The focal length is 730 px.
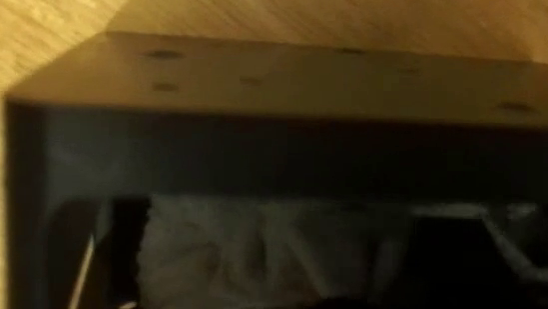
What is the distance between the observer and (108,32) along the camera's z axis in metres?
0.203

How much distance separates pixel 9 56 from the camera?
206mm

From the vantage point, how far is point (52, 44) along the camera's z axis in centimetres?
20.7

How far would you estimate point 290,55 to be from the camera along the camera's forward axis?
17.1 centimetres

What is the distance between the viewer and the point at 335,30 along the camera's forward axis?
21.7 centimetres

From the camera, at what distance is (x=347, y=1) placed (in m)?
0.215

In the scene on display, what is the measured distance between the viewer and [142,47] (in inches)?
6.49

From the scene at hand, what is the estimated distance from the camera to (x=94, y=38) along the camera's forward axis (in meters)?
0.194

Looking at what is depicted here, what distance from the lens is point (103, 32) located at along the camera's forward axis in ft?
0.671
